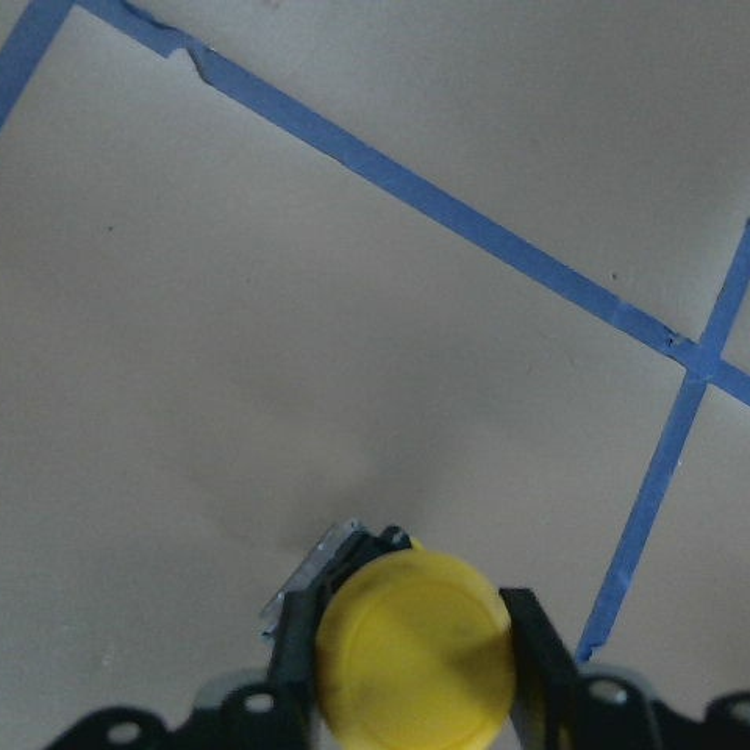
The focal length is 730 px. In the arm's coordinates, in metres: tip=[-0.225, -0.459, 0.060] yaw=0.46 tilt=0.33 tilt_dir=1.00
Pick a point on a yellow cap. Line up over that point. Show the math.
Yellow cap: at (416, 663)
Spot straight below the gripper: (408, 638)
Gap right in the picture ≈ -0.007 m
Gap up in the picture ≈ 0.002 m
Picture right, in the arm's axes = (cos(yaw), sin(yaw)) = (cos(0.46), sin(0.46)) = (0.896, 0.444)
Picture up, in the arm's axes = (-sin(yaw), cos(yaw)) = (-0.444, 0.896)
Move = gap right × picture right + gap up × picture up = -0.007 × (0.896, 0.444) + 0.002 × (-0.444, 0.896) = (-0.007, -0.001) m
Target = tip + move = (-0.225, -0.459) + (-0.007, -0.001) = (-0.232, -0.460) m
Distance to move = √((-0.007)² + (-0.001)²) = 0.007 m
Lined up before the move (within 0.02 m)? 0.007 < 0.02, so yes
